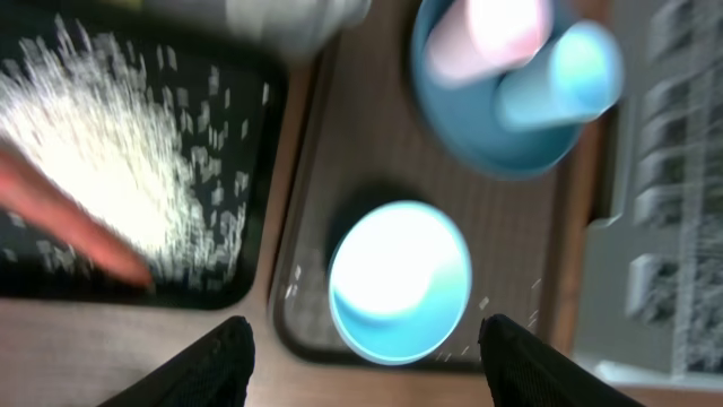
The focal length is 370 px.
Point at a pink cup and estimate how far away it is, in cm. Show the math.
Position in the image: (490, 33)
Opposite edges: (427, 43), (543, 43)
Span in pixels = 543 - 427 = 116 px
Actual span ~ 9.5 cm
Distance = focal length * actual span / span in pixels = 370 * 9.5 / 116 = 30.3 cm
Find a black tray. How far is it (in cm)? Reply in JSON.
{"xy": [252, 75], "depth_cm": 28.9}
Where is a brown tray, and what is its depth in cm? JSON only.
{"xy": [375, 162], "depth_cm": 32.8}
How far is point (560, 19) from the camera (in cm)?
36.5
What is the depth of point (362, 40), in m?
0.328
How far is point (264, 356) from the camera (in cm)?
28.7
